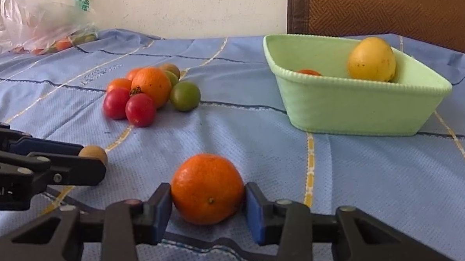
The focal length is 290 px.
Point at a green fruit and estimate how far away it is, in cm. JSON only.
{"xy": [185, 96], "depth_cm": 26.2}
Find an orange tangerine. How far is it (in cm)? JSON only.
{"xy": [207, 188], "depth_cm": 13.0}
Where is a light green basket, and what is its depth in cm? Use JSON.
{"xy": [361, 104], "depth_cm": 19.7}
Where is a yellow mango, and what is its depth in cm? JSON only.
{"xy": [372, 58], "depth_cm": 27.0}
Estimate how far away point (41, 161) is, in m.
0.133
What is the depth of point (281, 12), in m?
0.464
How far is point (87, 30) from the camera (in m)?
0.566
